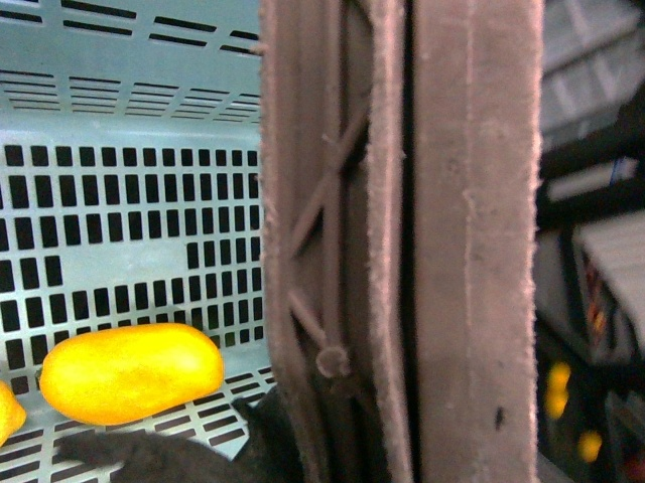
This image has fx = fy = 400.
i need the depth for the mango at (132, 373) Its depth is about 0.256 m.
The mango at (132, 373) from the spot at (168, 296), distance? roughly 0.068 m
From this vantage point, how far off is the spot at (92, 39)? Roughly 0.166 m.
